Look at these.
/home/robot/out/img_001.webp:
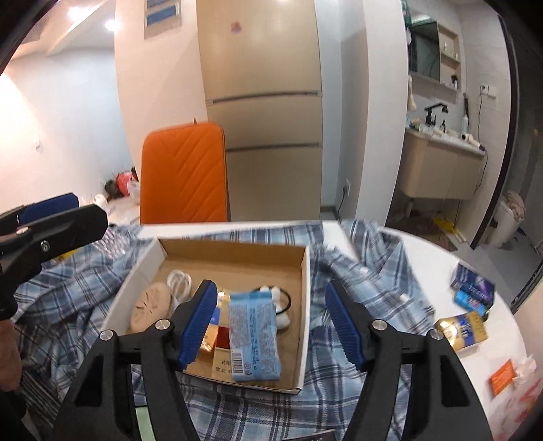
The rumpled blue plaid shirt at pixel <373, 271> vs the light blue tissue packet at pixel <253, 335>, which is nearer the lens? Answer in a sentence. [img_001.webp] The light blue tissue packet is closer.
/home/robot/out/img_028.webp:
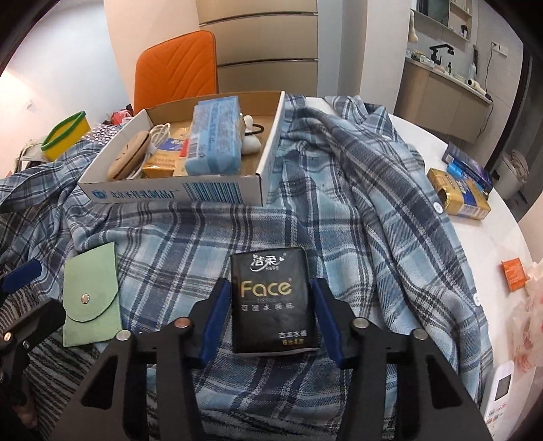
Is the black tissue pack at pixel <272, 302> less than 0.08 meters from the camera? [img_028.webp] No
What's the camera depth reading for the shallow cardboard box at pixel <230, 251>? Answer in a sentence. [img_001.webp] Its depth is about 0.298 meters.
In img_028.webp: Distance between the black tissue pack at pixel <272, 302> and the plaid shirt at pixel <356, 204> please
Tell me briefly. Roughly 0.112 meters in a straight line.
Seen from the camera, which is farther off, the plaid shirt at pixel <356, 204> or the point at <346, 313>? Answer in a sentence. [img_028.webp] The plaid shirt at pixel <356, 204> sits farther back.
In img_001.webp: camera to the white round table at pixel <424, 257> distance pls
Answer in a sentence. It's about 0.292 meters away.
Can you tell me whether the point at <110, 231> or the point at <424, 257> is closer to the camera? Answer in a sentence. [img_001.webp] The point at <424, 257> is the nearer one.
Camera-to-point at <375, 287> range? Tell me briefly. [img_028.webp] Looks like 0.124 meters.
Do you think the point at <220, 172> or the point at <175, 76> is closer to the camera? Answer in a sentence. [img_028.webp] Pretty sure it's the point at <220, 172>.
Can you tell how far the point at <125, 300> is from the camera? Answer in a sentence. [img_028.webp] That's 0.130 meters.
